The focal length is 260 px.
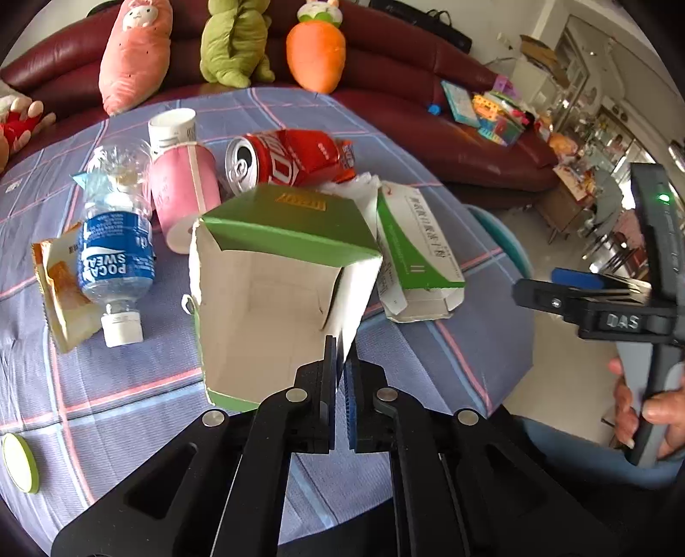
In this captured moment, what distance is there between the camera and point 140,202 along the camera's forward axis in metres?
0.17

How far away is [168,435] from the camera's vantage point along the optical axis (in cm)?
12.4

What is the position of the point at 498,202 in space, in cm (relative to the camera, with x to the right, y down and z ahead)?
(88.0, -41.0, 117.3)

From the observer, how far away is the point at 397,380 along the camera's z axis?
0.19m

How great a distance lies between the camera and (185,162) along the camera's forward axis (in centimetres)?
18.3

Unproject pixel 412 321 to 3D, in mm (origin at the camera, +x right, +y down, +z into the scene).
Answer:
(69, 39, 226)

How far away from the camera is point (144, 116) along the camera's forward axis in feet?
1.11

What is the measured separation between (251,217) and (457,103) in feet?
5.17

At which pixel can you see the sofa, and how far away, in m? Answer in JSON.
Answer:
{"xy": [398, 55], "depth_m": 0.931}

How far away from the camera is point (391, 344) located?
8.23 inches

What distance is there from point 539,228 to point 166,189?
94.26 inches

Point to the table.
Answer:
[431, 199]

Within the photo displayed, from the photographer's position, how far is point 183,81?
0.60 m

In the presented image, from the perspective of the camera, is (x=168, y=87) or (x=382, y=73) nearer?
(x=168, y=87)

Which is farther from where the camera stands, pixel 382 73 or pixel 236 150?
pixel 382 73

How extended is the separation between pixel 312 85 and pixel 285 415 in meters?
1.03

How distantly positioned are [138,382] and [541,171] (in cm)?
200.7

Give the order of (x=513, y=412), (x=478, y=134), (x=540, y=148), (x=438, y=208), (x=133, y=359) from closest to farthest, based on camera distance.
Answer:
(x=133, y=359) → (x=438, y=208) → (x=513, y=412) → (x=478, y=134) → (x=540, y=148)

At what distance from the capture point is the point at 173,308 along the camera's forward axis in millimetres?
176
